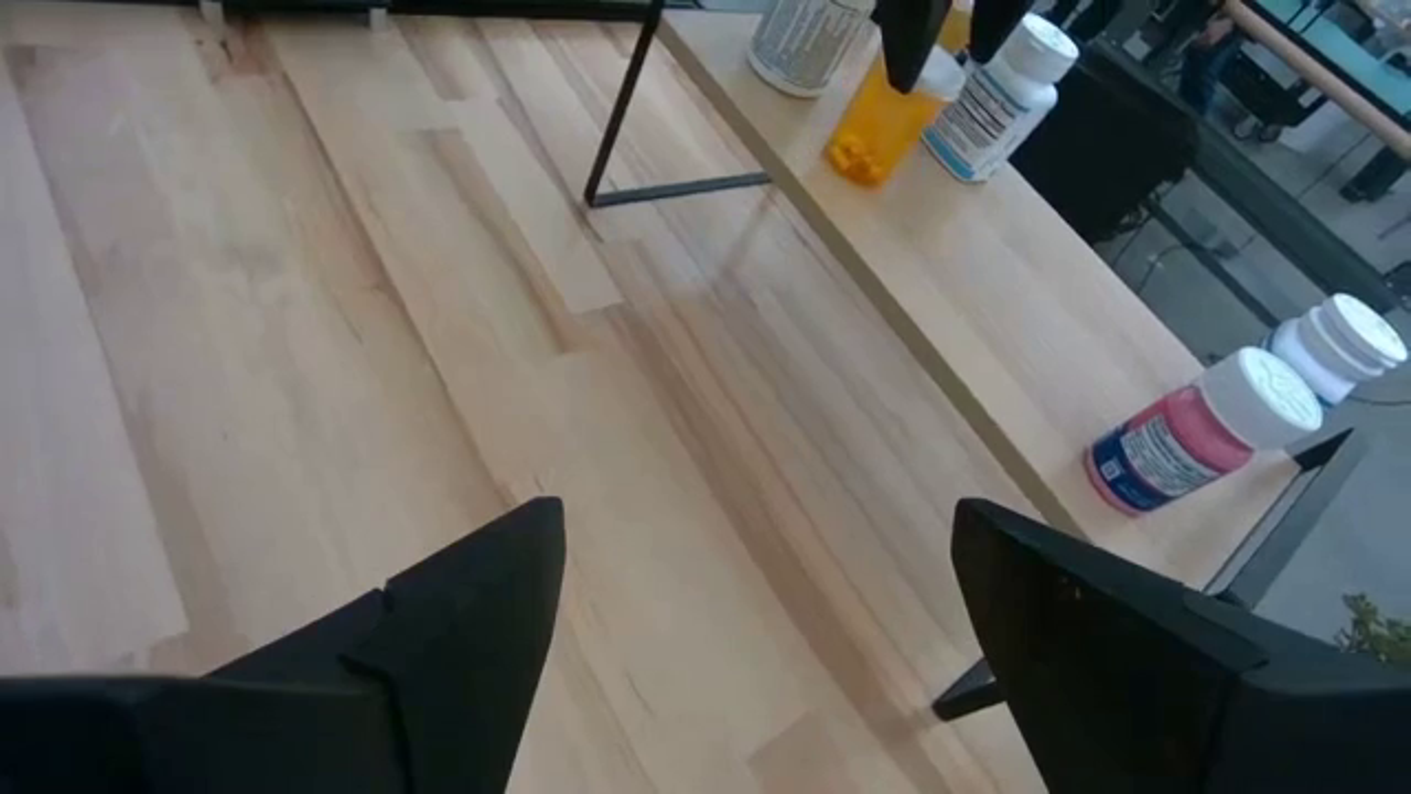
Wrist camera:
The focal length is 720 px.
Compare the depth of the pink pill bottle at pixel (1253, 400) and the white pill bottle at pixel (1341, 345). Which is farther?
the white pill bottle
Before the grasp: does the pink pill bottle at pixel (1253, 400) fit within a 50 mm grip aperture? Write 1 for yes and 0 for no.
1
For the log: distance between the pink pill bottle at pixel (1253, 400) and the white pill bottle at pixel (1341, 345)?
~97 mm
